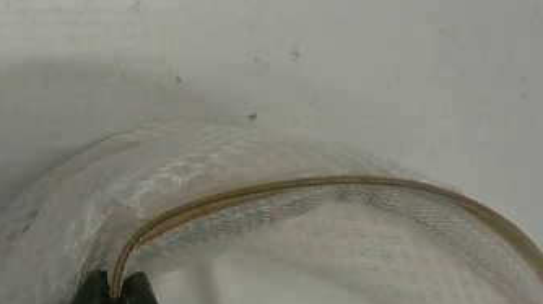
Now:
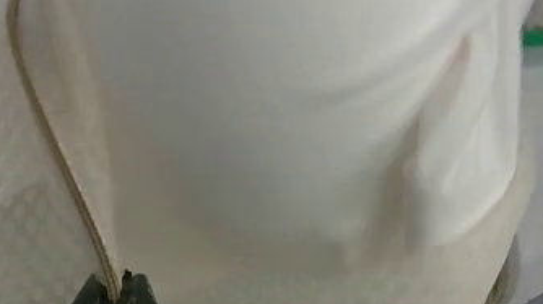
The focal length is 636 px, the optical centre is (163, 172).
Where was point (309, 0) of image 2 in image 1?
out of view
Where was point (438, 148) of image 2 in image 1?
out of view
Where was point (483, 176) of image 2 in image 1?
out of view
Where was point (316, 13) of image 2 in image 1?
out of view
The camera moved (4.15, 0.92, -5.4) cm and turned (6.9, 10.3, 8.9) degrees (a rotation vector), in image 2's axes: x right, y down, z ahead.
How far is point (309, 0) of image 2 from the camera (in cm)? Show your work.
In image 1: out of view, so can't triangulate
Depth ~ 15.0 cm
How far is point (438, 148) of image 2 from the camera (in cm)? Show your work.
In image 1: out of view, so can't triangulate
Depth ~ 17.5 cm
